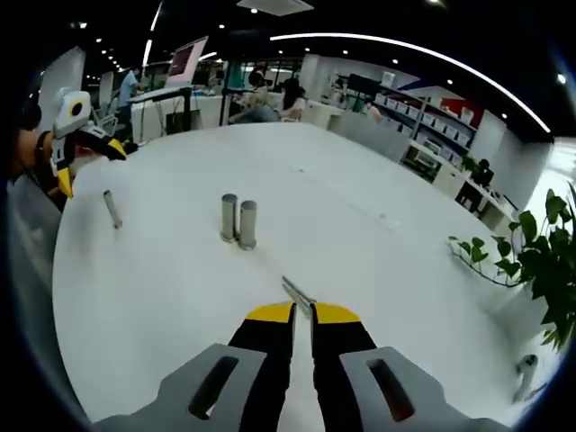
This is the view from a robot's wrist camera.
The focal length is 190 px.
1. Quick one: depth of the cotter pins seen at x=297, y=292?
Looks like 20.6 centimeters.
2. What's the range from the camera to the spot at pixel x=441, y=171?
Somewhere near 191.7 centimeters.
3. What distance is there between the spot at pixel x=419, y=112 and the cotter pins seen at x=297, y=292?
Looks like 510.5 centimeters.
4. The spot at pixel x=144, y=175 and the spot at pixel x=234, y=379: which one is nearer to the camera?
I'd say the spot at pixel x=234, y=379.
5. Need the farther of the spot at pixel x=144, y=213 and the spot at pixel x=361, y=97 from the camera.
My answer is the spot at pixel x=361, y=97.
6. What depth would a depth sensor at the camera report for the spot at pixel x=155, y=149?
About 43.0 centimeters.
7. How long would a straight line from the spot at pixel x=144, y=175 to the spot at pixel x=441, y=171 be?
Around 280.1 centimeters, point to point.
8. What is the depth value of the spot at pixel x=419, y=112?
Looks like 335.8 centimeters.
